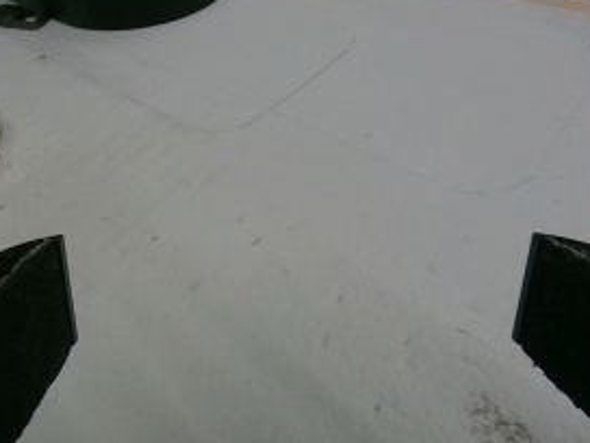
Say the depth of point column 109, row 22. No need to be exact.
324 mm or so.
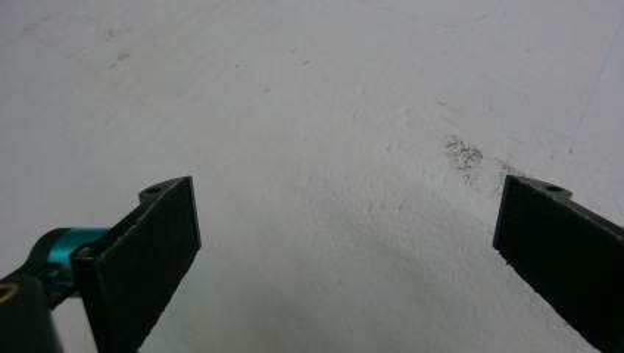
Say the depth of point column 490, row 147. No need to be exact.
159 mm or so.
